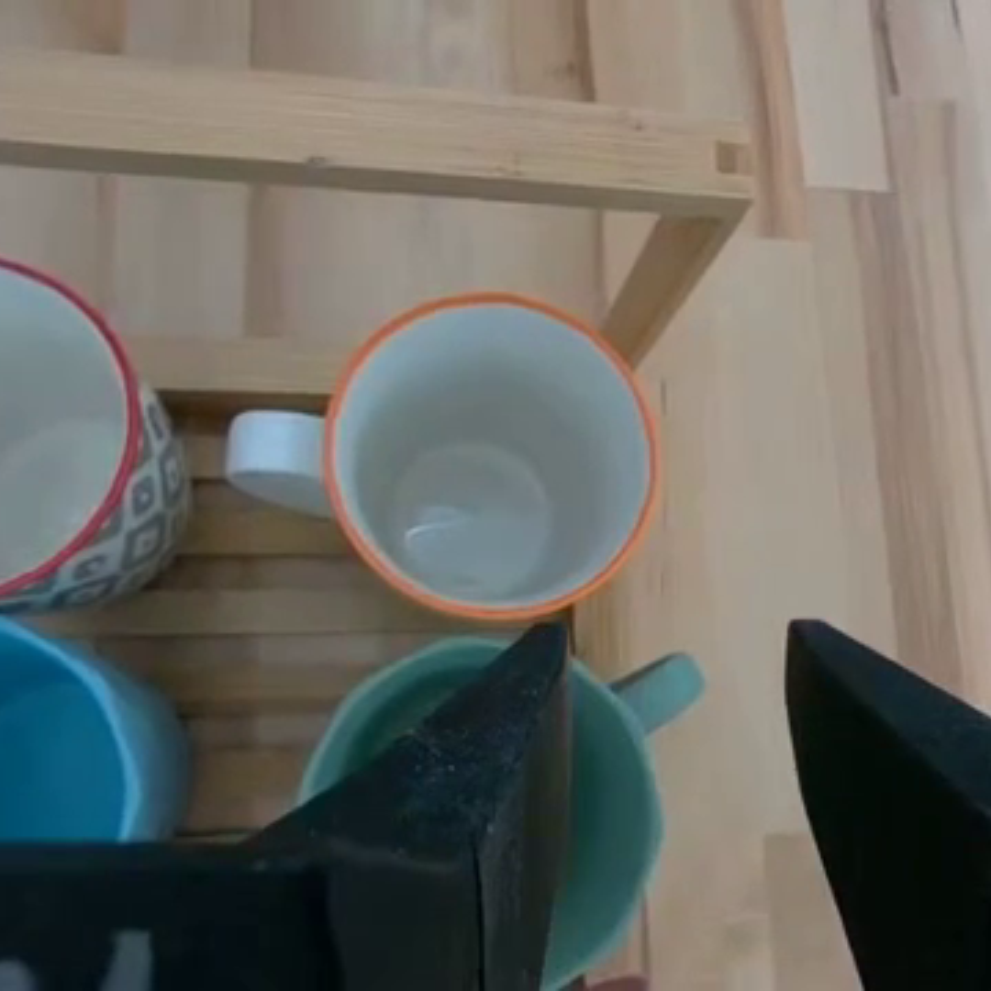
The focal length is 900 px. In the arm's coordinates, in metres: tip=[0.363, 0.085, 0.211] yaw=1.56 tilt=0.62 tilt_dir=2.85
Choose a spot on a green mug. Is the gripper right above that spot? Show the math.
Green mug: pixel (626, 706)
Spot straight below the gripper: (514, 694)
Offset right in the image: about 0.019 m
Offset up in the image: about -0.005 m
Image right, in the arm's axes = (cos(yaw), sin(yaw)) = (cos(1.56), sin(1.56)) = (0.011, 1.000)
Image up, in the arm's axes = (-sin(yaw), cos(yaw)) = (-1.000, 0.011)
Move = offset right * image right + offset up * image up = 0.019 * (0.011, 1.000) + (-0.005) * (-1.000, 0.011) = (0.005, 0.019) m
Target = tip + move = (0.363, 0.085) + (0.005, 0.019) = (0.368, 0.104) m
Length of the move = sqrt(0.005^2 + 0.019^2) = 0.01965 m
Lined up (within 0.02 m)? 0.01965 < 0.02, so yes
